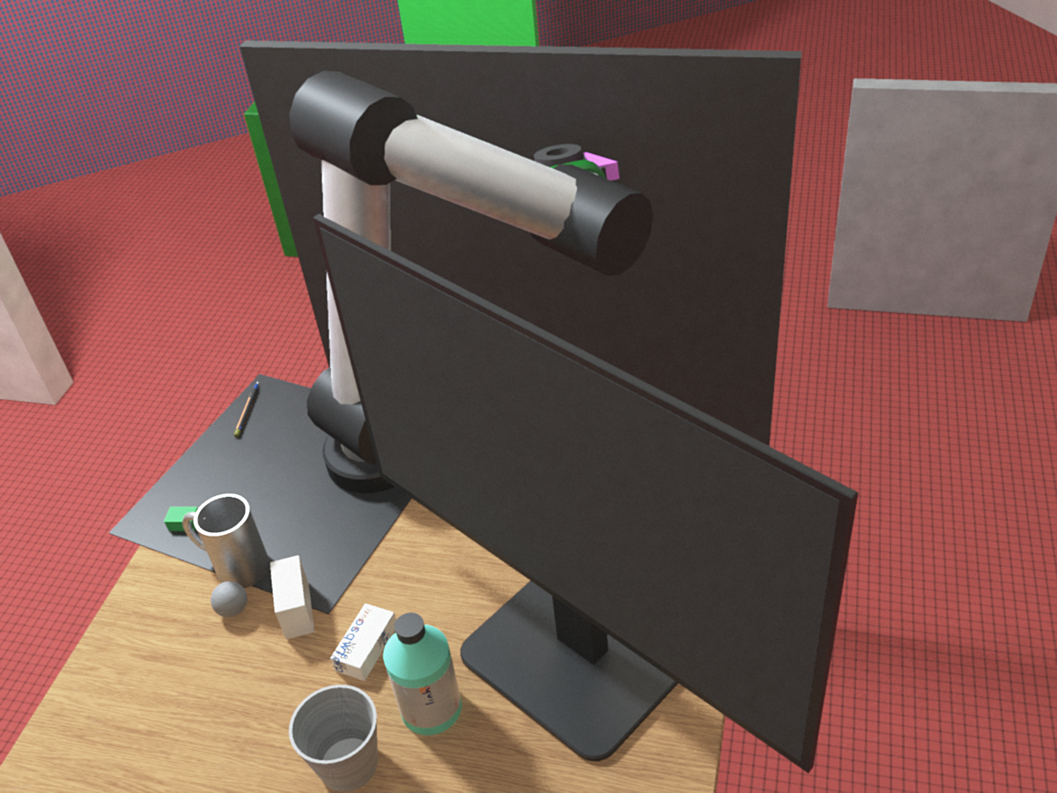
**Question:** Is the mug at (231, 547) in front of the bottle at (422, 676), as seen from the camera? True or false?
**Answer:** False

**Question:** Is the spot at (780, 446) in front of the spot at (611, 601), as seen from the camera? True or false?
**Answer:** False

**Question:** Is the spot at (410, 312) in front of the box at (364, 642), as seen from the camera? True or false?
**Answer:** True

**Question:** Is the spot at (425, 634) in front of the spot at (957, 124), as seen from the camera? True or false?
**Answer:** True

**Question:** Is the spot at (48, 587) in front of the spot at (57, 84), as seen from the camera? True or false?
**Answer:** True

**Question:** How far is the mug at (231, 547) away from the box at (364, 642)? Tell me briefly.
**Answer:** About 0.20 m, straight-line.

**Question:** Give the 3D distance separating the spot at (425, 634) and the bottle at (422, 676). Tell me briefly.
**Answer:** They're about 0.04 m apart.

